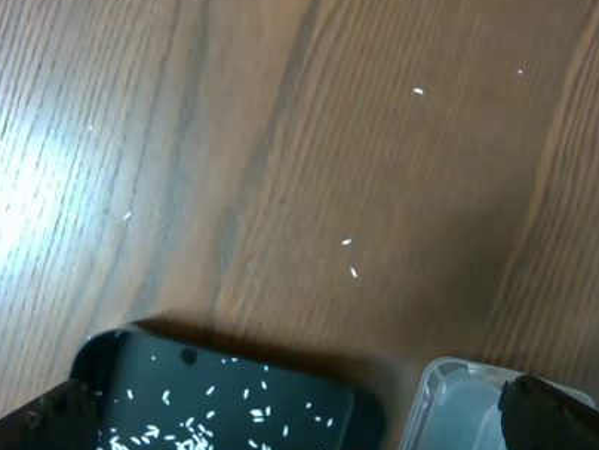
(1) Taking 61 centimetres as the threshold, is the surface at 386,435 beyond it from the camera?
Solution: No.
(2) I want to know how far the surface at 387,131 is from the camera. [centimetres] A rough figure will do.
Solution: It's about 33 centimetres away.
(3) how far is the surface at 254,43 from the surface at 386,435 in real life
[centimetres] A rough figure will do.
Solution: Looks like 28 centimetres.
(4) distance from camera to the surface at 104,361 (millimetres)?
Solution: It's about 299 millimetres away.
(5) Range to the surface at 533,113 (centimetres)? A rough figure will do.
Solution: I'd say 35 centimetres.
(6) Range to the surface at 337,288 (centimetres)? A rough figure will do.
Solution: Its depth is about 33 centimetres.
